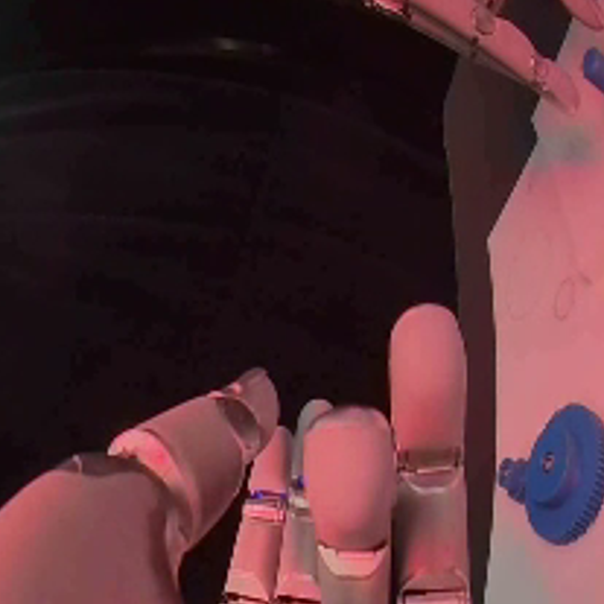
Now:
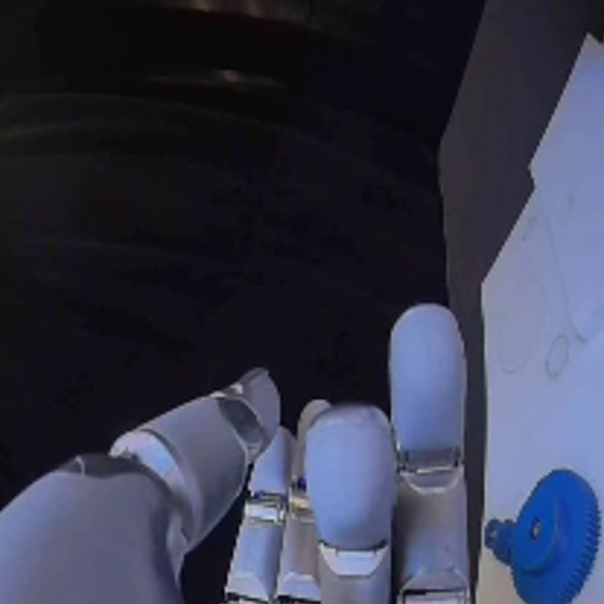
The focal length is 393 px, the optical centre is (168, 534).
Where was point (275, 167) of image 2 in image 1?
[276, 133]
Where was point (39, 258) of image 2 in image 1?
[41, 234]
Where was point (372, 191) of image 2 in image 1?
[374, 153]
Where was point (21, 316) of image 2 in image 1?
[26, 292]
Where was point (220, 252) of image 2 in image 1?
[223, 218]
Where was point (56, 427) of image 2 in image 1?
[65, 399]
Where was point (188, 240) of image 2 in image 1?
[190, 208]
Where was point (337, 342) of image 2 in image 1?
[343, 304]
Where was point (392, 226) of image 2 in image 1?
[395, 187]
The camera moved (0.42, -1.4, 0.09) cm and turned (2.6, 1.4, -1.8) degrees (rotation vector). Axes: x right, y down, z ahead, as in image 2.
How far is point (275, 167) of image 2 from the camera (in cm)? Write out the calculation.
Same point in image 1: (276, 133)
Lens distortion: too large to triangulate
Depth by eye ≈ 66.4 cm
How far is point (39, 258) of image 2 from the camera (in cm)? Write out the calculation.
Same point in image 1: (41, 234)
Lens distortion: too large to triangulate
Depth by eye ≈ 71.0 cm
